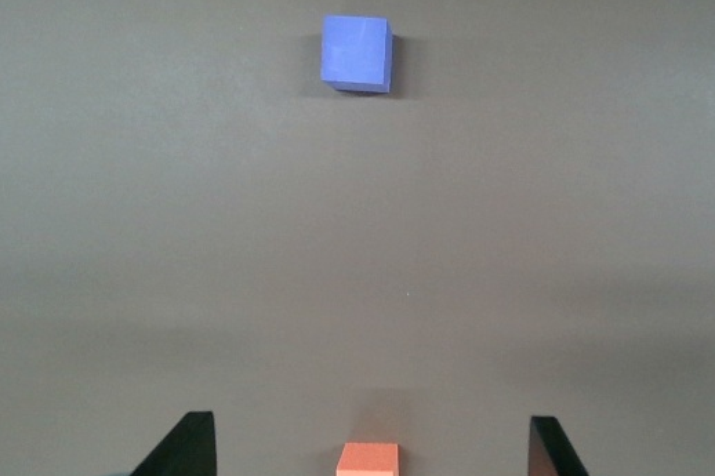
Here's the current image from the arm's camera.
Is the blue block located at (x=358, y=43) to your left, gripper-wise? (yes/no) Yes
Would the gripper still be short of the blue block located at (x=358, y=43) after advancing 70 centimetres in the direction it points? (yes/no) No
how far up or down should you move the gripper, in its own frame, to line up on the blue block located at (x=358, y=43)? 19.4 centimetres up
